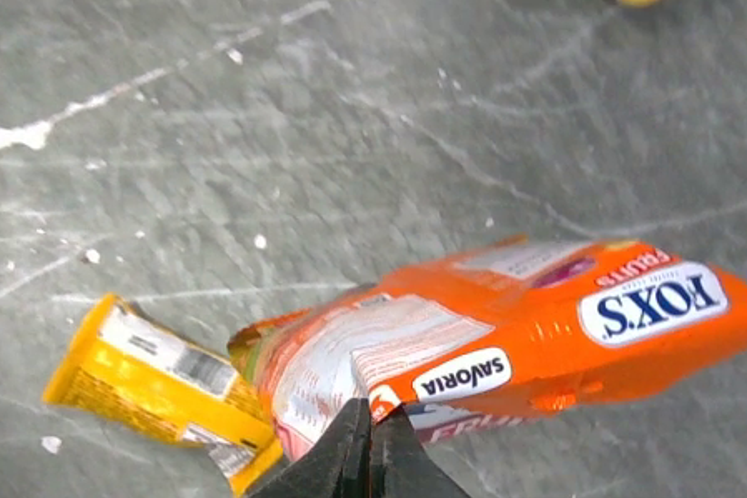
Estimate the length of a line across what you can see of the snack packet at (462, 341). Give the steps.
Real size ≈ 14.3 cm
Endpoints: (256, 384), (743, 283)
Size in pixels = √((743 - 256)² + (384 - 283)²) = 497 px
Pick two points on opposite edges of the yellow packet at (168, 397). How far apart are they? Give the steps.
Real size ≈ 12.7 cm
Endpoints: (70, 343), (278, 459)
Size in pixels = √((278 - 70)² + (459 - 343)²) = 238 px
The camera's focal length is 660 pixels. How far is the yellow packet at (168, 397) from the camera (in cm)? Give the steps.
Distance from the camera = focal length · real size / size in pixels = 660 · 12.7 / 238 = 35.2 cm
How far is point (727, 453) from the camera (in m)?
0.369
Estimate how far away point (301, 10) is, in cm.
38.6
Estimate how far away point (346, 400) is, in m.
0.154
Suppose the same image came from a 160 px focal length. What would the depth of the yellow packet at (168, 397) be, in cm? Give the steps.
Distance from the camera = focal length · real size / size in pixels = 160 · 12.7 / 238 = 8.5 cm
